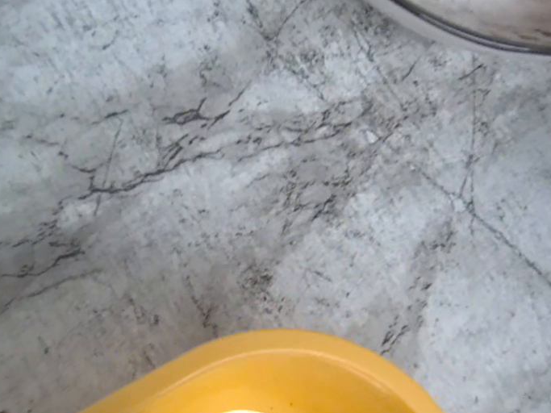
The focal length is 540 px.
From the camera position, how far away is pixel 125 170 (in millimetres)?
183

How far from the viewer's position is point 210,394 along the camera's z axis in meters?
0.159

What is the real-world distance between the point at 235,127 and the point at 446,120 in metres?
0.081

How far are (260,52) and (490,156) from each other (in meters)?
0.093

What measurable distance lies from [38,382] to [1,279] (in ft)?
0.108

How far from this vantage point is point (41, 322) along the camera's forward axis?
0.162 m

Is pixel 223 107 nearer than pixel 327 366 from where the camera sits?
No

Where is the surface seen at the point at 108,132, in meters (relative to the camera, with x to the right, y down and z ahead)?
(-0.057, -0.022, 0.185)

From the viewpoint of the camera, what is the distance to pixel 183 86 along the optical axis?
0.197m

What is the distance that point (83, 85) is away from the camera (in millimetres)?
187

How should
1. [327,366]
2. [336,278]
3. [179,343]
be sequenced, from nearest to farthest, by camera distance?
[327,366], [179,343], [336,278]

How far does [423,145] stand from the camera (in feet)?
0.709

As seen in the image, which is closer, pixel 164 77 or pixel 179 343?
pixel 179 343

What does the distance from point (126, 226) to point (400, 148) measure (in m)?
0.103

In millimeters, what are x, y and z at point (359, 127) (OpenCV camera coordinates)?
(29, -24, 211)

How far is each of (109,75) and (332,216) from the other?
8.9 centimetres

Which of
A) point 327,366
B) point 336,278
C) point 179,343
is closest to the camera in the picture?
point 327,366

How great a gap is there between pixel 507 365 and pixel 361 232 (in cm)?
7.0

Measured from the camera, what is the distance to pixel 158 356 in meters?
0.168

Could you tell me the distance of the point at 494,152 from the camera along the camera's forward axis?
22.4cm

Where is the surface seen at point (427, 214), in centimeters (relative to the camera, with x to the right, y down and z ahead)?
(5.4, 0.5, 20.9)

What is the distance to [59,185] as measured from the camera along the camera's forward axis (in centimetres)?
17.6
